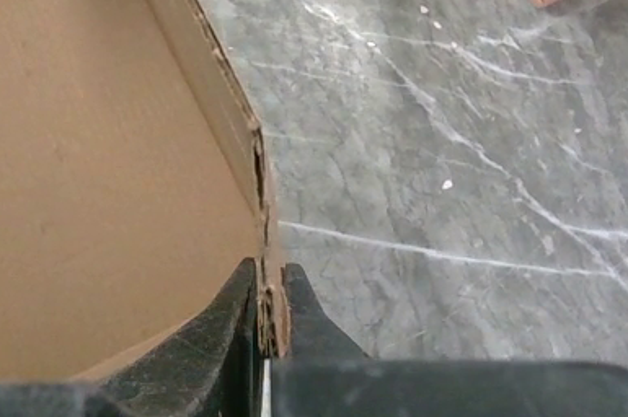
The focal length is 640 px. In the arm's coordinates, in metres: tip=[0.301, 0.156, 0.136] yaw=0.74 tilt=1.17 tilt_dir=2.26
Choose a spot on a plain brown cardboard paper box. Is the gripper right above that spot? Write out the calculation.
Plain brown cardboard paper box: pixel (44, 127)
Where the gripper would land: (257, 322)
Offset right in the image: about -0.094 m
Offset up in the image: about 0.080 m
Image right, in the arm's axes = (cos(yaw), sin(yaw)) = (cos(0.74), sin(0.74)) = (0.738, 0.674)
Image up, in the arm's axes = (-sin(yaw), cos(yaw)) = (-0.674, 0.738)
Move = offset right * image right + offset up * image up = -0.094 * (0.738, 0.674) + 0.080 * (-0.674, 0.738) = (-0.123, -0.004) m
New position = tip + move = (0.301, 0.156) + (-0.123, -0.004) = (0.178, 0.152) m
Length of the move = sqrt((-0.123)^2 + (-0.004)^2) = 0.123 m
Lined up (within 0.02 m)? 0.123 >= 0.02, so no
